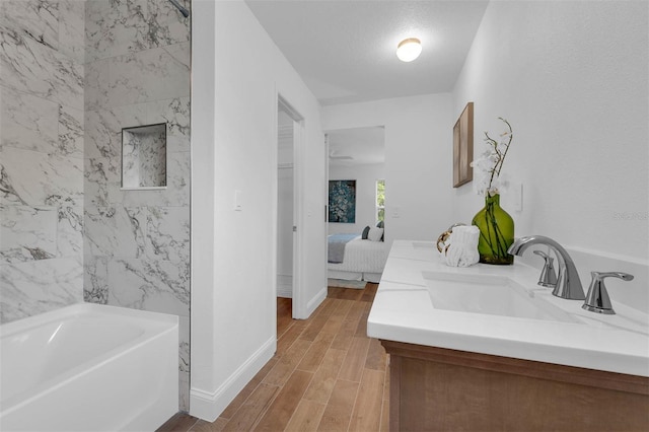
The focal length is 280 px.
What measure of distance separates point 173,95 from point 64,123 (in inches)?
30.2

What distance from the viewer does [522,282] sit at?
0.88 m

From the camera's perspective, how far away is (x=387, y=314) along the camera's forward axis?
0.58m

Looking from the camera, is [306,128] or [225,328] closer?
[225,328]

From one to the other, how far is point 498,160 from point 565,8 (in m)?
0.54

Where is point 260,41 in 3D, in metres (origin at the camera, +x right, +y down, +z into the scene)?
(-0.45, -1.23, 2.01)

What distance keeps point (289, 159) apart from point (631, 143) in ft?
11.0

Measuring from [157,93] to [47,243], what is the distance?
109cm

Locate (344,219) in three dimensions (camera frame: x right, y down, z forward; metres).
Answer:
(0.52, 0.09, 7.55)

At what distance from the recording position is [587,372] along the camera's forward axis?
0.44 m

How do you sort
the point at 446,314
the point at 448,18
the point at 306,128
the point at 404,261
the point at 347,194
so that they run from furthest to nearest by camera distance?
the point at 347,194
the point at 306,128
the point at 448,18
the point at 404,261
the point at 446,314

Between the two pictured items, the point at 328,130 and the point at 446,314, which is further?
the point at 328,130

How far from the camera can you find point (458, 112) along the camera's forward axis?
2742 millimetres

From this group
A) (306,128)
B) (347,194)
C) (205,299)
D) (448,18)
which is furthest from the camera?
(347,194)

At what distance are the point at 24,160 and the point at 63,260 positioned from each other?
60 centimetres

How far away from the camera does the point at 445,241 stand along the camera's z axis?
1204mm

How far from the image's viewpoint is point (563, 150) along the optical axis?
94cm

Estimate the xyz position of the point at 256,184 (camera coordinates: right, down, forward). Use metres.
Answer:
(-0.47, -0.22, 1.95)

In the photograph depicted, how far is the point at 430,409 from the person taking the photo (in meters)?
0.54

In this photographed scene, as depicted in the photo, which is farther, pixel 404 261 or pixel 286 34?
pixel 286 34

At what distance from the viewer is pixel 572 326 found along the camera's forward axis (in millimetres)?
522

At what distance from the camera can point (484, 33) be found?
6.19ft

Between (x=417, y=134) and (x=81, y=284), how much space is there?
3273 millimetres
